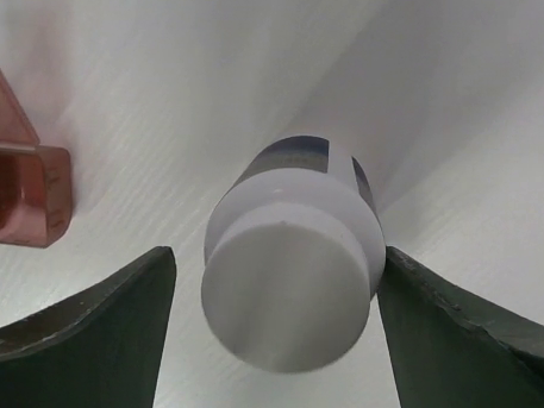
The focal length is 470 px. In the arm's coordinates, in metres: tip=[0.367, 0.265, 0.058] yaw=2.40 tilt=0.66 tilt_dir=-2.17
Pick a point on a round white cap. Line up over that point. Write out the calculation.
Round white cap: at (286, 278)
Spot straight below the gripper: (273, 256)
Error right in the picture ~ 0.008 m
Error up in the picture ~ 0.010 m (measured in the arm's xy plane; from this camera angle, the point appears below the landing spot)
Picture right, in the arm's axes = (cos(yaw), sin(yaw)) = (cos(2.40), sin(2.40)) = (-0.737, 0.675)
Picture up, in the arm's axes = (-sin(yaw), cos(yaw)) = (-0.675, -0.737)
Move = error right * picture right + error up * picture up = 0.008 * (-0.737, 0.675) + 0.010 * (-0.675, -0.737) = (-0.013, -0.002) m
Goal = tip + move = (0.367, 0.265) + (-0.013, -0.002) = (0.354, 0.263) m
Length of the move = sqrt((-0.013)**2 + (-0.002)**2) = 0.013 m
Already lined up (within 0.02 m)? 0.013 < 0.02, so yes
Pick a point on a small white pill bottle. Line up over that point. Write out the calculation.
Small white pill bottle: at (293, 236)
Spot straight below the gripper: (273, 256)
Error right in the picture ~ 0.010 m
Error up in the picture ~ 0.020 m
Picture right, in the arm's axes = (cos(yaw), sin(yaw)) = (cos(2.40), sin(2.40)) = (-0.737, 0.675)
Picture up, in the arm's axes = (-sin(yaw), cos(yaw)) = (-0.675, -0.737)
Move = error right * picture right + error up * picture up = 0.010 * (-0.737, 0.675) + 0.020 * (-0.675, -0.737) = (-0.021, -0.008) m
Goal = tip + move = (0.367, 0.265) + (-0.021, -0.008) = (0.346, 0.257) m
Length of the move = sqrt((-0.021)**2 + (-0.008)**2) = 0.022 m
Already lined up (within 0.02 m)? 0.022 >= 0.02, so no
